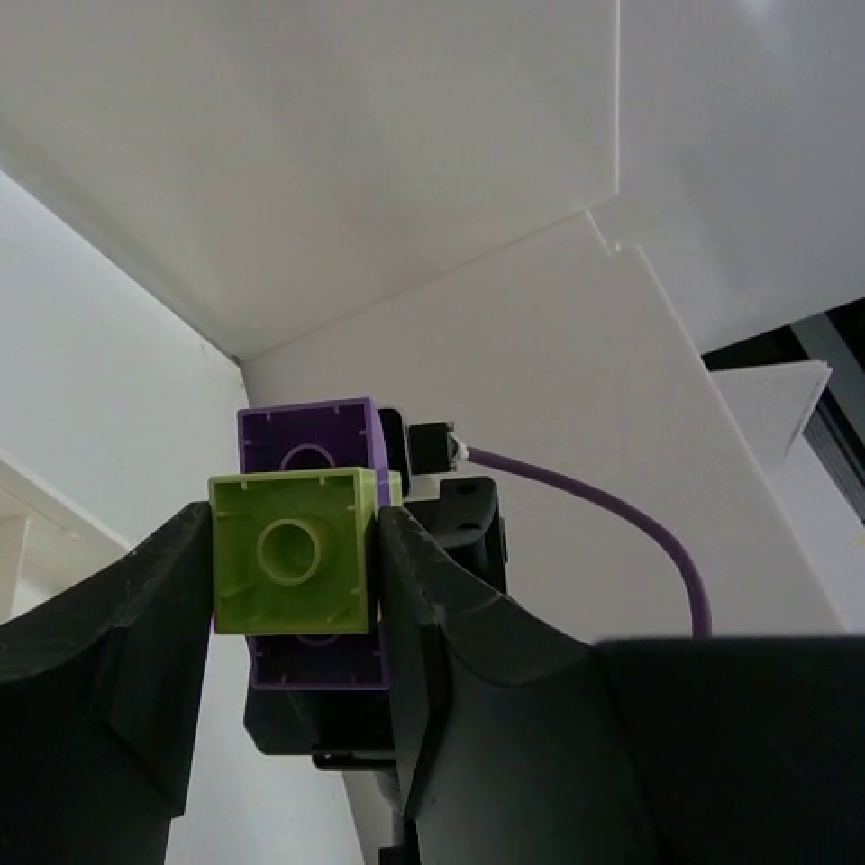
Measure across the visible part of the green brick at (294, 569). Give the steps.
True size ≈ 3.1 cm
Opposite edges: (293, 473), (296, 633)
Apparent size = √((296 - 293)² + (633 - 473)²) = 160 px
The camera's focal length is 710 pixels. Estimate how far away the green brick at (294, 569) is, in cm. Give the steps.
Distance = focal length × true size / apparent size = 710 × 3.1 / 160 = 13.8 cm
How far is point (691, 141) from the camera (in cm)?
83.5
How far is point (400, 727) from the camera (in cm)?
10.5
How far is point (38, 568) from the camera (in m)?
0.43
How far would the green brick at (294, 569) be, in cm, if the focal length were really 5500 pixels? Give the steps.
Distance = focal length × true size / apparent size = 5500 × 3.1 / 160 = 106.6 cm
